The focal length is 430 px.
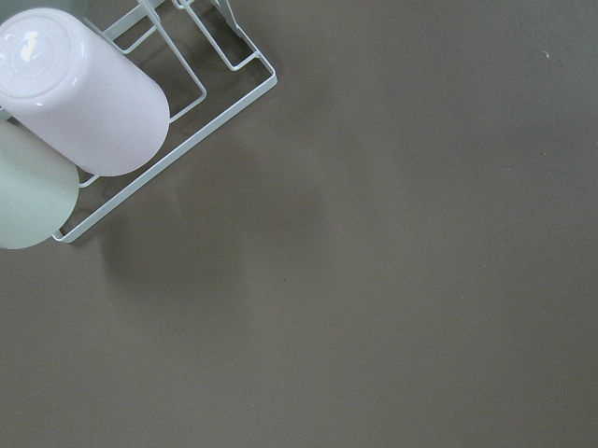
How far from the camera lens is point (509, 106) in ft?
1.170

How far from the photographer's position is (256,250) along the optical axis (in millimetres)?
354

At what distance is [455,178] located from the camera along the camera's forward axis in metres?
0.351

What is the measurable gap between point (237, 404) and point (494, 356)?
0.200m

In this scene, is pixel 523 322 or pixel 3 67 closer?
pixel 3 67

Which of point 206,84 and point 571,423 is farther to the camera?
point 206,84

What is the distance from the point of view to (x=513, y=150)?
35.1 cm

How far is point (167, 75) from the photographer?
380 millimetres

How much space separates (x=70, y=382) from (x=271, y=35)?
335 millimetres

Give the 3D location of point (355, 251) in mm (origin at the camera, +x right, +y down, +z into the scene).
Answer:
(45, 20, 348)

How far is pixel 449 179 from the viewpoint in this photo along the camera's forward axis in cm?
35.1

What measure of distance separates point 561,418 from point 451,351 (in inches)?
3.60

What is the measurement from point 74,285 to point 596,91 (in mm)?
459

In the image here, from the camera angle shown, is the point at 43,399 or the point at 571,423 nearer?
the point at 571,423

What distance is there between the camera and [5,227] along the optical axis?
0.825ft

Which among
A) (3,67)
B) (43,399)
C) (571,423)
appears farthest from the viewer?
(43,399)

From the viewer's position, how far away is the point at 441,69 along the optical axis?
0.365m

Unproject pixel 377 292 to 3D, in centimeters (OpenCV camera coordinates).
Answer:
(6.1, 5.2, 34.2)

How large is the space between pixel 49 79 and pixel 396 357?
0.947ft

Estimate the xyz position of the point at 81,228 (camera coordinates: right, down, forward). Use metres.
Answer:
(-0.179, 0.001, 0.357)

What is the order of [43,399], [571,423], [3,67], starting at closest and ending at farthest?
[3,67] → [571,423] → [43,399]

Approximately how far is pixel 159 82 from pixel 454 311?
0.312m

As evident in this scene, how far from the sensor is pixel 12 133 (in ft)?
0.788
